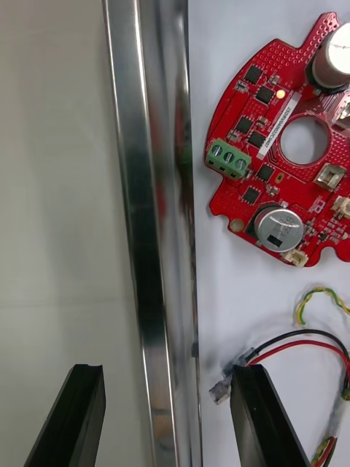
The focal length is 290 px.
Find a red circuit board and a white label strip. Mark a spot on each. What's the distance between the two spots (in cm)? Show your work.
Red circuit board: pixel (284, 68), depth ≈ 10.9 cm
White label strip: pixel (295, 98), depth ≈ 11.0 cm
Offset in the image plane ≈ 1.2 cm
Depth offset = 11.0 - 10.9 = 0.1 cm
Distance = √(offset in the image plane² + depth offset²) = √(1.2² + 0.1²) = 1.2 cm
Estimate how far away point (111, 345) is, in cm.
14.6
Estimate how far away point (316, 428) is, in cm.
15.6
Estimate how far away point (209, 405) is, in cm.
15.2
